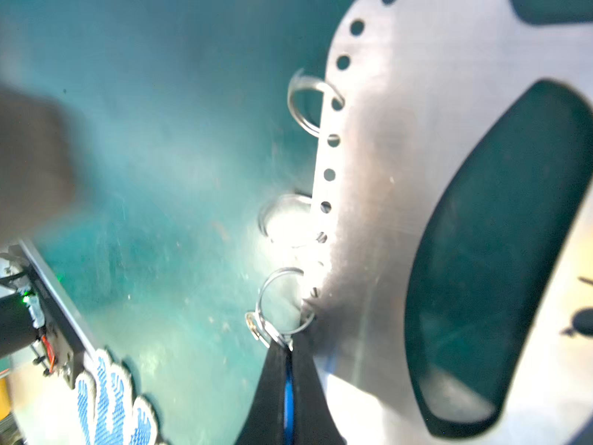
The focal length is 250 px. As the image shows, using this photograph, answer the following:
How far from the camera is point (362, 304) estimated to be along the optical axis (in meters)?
0.096

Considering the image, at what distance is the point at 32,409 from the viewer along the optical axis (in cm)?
45.2

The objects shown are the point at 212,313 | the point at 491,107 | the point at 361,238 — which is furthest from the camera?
the point at 212,313

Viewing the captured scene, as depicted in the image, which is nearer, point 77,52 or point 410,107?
point 410,107

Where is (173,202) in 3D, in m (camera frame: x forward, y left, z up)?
(0.143, 0.072, 0.012)

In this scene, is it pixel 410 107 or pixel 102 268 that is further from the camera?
pixel 102 268

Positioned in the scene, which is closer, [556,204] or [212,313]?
[556,204]

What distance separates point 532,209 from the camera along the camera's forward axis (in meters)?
0.069

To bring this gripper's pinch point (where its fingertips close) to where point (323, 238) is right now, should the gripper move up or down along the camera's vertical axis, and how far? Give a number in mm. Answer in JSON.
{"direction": "up", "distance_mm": 38}

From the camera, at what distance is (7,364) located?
0.481 metres

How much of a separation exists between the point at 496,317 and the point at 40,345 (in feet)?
1.447

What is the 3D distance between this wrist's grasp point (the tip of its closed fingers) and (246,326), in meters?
0.042

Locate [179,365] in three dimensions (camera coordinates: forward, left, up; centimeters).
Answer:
(17.5, 8.1, -9.1)

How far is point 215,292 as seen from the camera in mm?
140

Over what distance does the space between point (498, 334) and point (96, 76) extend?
0.802 feet

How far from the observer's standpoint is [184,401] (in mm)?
181

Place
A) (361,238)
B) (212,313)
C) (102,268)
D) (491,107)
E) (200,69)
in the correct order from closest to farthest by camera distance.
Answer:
(491,107) → (361,238) → (200,69) → (212,313) → (102,268)

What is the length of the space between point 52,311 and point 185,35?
0.332 meters

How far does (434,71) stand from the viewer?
69 mm

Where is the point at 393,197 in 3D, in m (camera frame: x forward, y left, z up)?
(0.083, -0.031, 0.008)

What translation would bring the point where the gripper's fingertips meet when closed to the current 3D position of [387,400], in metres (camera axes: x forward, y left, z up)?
(0.003, -0.039, -0.019)

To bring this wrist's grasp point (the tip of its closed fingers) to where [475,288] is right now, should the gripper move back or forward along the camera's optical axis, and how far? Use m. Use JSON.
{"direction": "back", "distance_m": 0.018}

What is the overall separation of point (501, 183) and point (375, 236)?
37mm

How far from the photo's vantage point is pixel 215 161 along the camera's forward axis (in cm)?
12.0

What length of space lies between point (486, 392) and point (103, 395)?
0.319 meters

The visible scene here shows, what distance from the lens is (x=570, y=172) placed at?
0.064 meters
